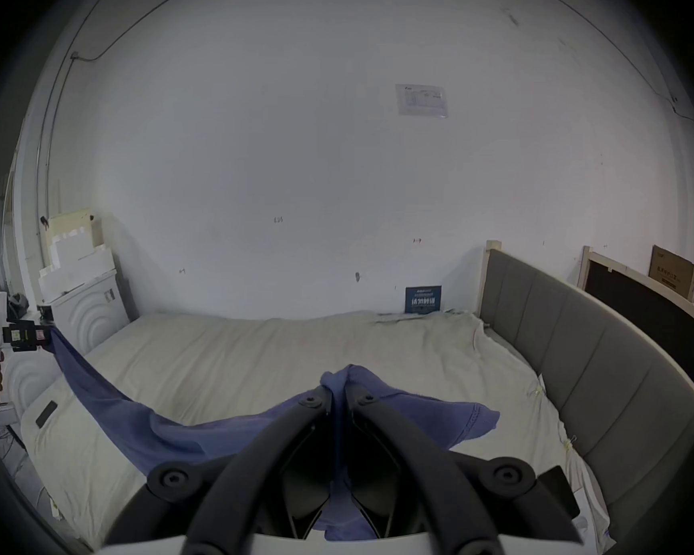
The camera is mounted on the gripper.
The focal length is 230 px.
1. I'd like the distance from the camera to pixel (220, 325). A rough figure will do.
approximately 1012mm
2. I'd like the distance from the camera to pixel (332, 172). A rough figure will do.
approximately 904mm
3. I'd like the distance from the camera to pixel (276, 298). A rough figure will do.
approximately 1091mm
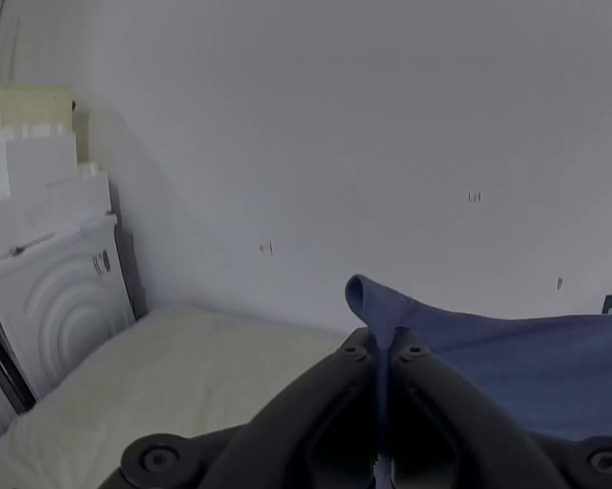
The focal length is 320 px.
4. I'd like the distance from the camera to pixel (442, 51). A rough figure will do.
approximately 705mm
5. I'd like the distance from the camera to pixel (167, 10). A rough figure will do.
approximately 902mm
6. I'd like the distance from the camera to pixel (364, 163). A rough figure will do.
approximately 879mm
